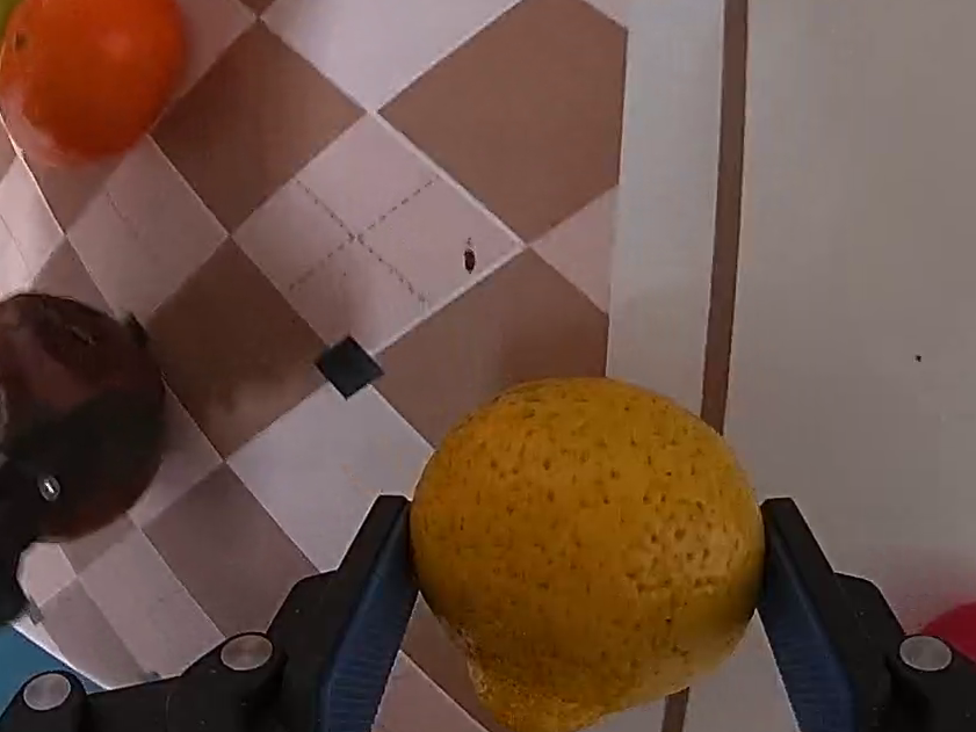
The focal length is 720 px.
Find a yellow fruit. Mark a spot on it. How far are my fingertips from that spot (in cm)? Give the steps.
Where the fingertips would meet: at (589, 527), depth ≈ 12.9 cm
Yellow fruit: at (584, 522), depth ≈ 8.6 cm
Forward = object depth - fingertip depth = 8.6 - 12.9 = -4.3 cm
Right of the fingertips ≈ -0.1 cm
Down from the fingertips ≈ -1.3 cm
Total distance = √(forward² + right² + down²) = √((-4.3)² + (-0.1)² + (-1.3)²) = 4.5 cm
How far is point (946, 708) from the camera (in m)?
0.060
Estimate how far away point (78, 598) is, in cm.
20.0
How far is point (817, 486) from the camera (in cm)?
13.4
